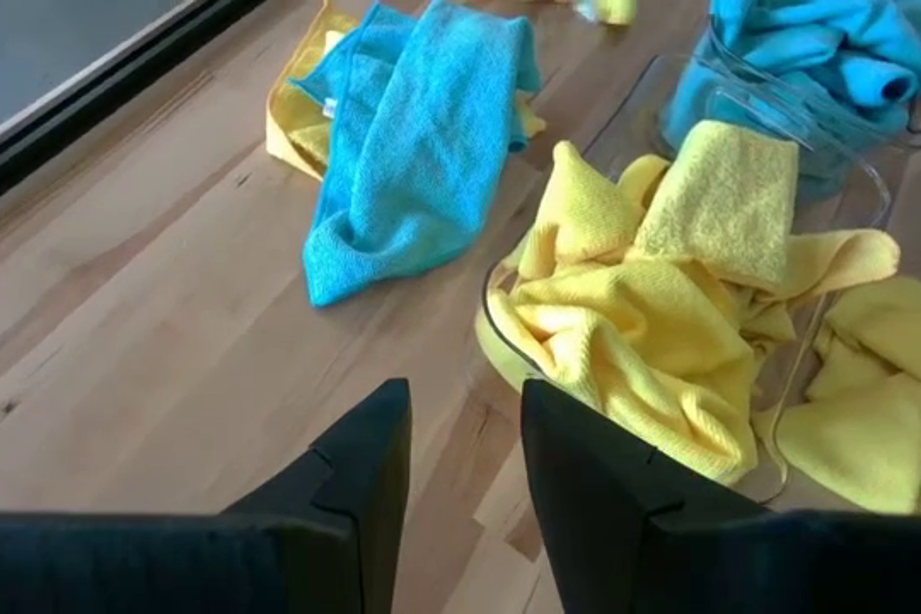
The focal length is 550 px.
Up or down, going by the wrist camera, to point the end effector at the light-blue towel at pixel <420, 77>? Up
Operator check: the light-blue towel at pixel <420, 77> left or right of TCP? Left
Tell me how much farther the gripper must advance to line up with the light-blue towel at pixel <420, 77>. 32.5 centimetres
